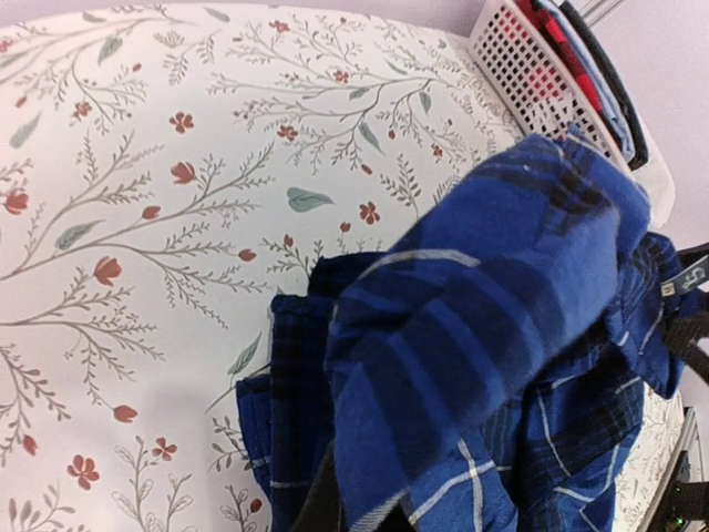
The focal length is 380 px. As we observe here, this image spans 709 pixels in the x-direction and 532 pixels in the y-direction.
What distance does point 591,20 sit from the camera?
0.475 m

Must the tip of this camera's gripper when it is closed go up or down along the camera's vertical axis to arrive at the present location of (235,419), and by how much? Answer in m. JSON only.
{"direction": "down", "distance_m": 0.030}

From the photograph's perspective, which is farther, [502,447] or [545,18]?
[545,18]

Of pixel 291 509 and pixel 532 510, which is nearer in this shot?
pixel 291 509

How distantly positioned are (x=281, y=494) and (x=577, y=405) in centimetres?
20.1

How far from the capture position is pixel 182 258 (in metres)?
0.193

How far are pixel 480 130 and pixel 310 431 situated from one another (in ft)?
1.100

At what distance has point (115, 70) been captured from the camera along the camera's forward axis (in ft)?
0.677

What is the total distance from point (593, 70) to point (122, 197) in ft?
1.334

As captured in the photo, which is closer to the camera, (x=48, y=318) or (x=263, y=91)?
(x=48, y=318)

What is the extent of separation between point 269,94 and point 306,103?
29 millimetres

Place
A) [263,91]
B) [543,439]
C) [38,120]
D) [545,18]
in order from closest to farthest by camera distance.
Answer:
[38,120] < [543,439] < [263,91] < [545,18]

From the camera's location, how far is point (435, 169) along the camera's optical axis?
310 mm

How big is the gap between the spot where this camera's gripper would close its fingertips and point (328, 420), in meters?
0.084

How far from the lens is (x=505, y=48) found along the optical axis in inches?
14.17

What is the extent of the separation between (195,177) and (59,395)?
5.72 inches

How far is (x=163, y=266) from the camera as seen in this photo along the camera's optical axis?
187 mm

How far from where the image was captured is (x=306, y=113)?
0.267m

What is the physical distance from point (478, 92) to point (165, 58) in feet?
1.100

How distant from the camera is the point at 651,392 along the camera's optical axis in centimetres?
39.2

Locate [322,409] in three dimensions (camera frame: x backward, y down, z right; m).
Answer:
(-0.174, 0.072, -0.014)

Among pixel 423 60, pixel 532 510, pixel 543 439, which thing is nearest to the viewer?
pixel 532 510

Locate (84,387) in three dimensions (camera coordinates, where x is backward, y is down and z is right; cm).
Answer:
(-14.8, 6.2, -13.1)

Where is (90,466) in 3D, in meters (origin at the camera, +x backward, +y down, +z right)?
(-0.135, 0.100, -0.127)

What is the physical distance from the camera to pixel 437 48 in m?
0.396

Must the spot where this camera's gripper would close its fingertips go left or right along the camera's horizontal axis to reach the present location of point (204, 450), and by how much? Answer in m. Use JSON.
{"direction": "left", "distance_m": 0.074}

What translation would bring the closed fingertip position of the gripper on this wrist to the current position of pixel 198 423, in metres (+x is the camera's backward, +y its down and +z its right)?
(-0.075, 0.031, -0.077)
